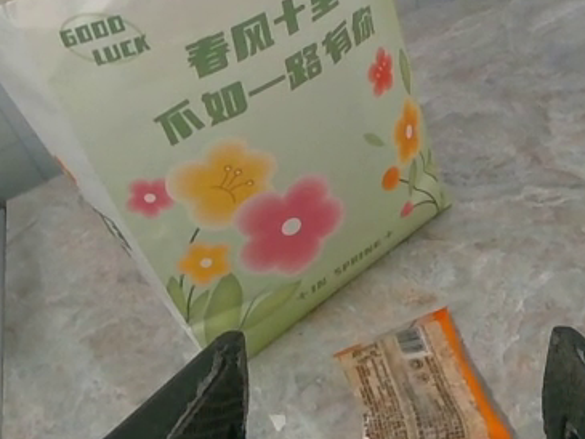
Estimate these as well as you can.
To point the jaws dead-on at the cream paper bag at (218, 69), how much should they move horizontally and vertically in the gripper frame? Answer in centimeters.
8.6 cm to the left, 3.3 cm down
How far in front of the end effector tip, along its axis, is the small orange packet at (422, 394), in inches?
6.8 in
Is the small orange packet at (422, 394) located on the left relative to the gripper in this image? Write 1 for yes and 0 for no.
0
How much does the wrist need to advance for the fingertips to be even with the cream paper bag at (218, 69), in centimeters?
21.8 cm
